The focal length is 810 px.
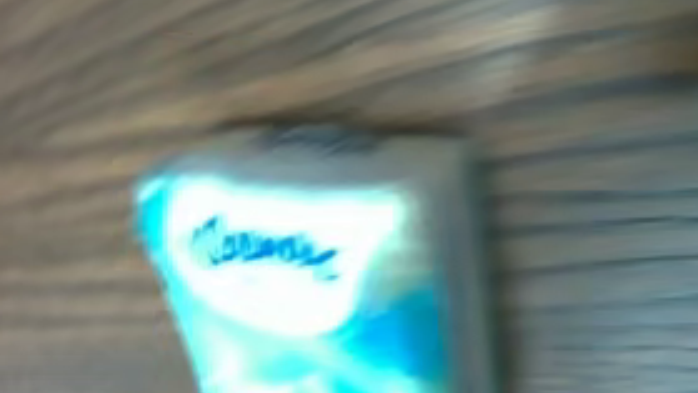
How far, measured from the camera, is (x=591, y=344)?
140 mm

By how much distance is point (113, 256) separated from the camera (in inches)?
7.37

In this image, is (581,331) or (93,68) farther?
(93,68)

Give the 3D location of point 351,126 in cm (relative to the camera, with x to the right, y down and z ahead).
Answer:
(0.1, -1.2, 14.1)

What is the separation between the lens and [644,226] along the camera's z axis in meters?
0.124

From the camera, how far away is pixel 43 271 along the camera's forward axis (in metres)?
0.202

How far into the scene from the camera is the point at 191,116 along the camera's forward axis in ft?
0.512

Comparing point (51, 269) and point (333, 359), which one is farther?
point (51, 269)

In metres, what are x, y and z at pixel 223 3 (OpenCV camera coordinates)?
(-0.021, -0.033, 0.140)

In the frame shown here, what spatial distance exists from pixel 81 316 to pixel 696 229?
14.6cm

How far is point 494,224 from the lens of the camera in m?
0.137

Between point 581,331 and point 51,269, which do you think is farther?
point 51,269

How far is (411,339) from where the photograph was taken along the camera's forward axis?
0.124 meters

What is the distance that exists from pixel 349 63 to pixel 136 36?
44 millimetres

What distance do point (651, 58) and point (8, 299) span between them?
171mm

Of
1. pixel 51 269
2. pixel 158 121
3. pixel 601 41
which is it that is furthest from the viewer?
pixel 51 269

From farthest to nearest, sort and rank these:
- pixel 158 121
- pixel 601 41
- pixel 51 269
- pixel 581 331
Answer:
pixel 51 269 > pixel 158 121 > pixel 581 331 > pixel 601 41

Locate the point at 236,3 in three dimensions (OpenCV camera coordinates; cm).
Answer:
(-1.9, -3.3, 13.9)

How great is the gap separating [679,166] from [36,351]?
17.2 cm

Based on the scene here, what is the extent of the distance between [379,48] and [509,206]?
0.034 meters

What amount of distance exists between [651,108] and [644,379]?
5.1cm

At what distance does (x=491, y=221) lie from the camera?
13.7 centimetres

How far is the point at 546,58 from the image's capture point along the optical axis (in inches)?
4.67
